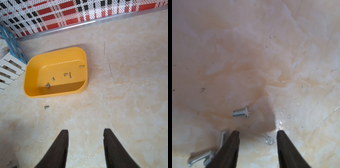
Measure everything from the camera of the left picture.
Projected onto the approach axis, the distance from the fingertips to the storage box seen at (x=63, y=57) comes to 333 mm.
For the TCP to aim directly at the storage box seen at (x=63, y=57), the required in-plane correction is 91 mm left and 2 mm up.
